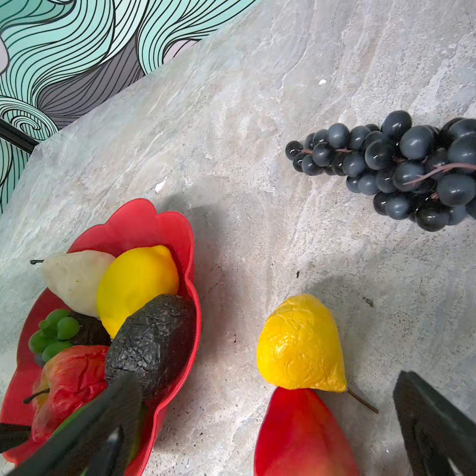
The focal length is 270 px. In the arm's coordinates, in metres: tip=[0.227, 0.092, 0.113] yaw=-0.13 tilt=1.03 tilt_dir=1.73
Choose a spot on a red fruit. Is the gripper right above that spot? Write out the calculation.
Red fruit: at (304, 437)
Spot straight below the gripper: (324, 387)
Error right in the picture ≈ -0.010 m
Error up in the picture ≈ -0.022 m
Picture right, in the arm's axes = (cos(yaw), sin(yaw)) = (cos(-0.13), sin(-0.13)) = (0.992, -0.130)
Picture up, in the arm's axes = (-sin(yaw), cos(yaw)) = (0.130, 0.992)
Move = error right × picture right + error up × picture up = -0.010 × (0.992, -0.130) + (-0.022) × (0.130, 0.992) = (-0.013, -0.021) m
Target = tip + move = (0.227, 0.092) + (-0.013, -0.021) = (0.214, 0.071) m
Length of the move = √((-0.013)² + (-0.021)²) = 0.025 m
Lined up (within 0.02 m)? 0.025 ≥ 0.02, so no
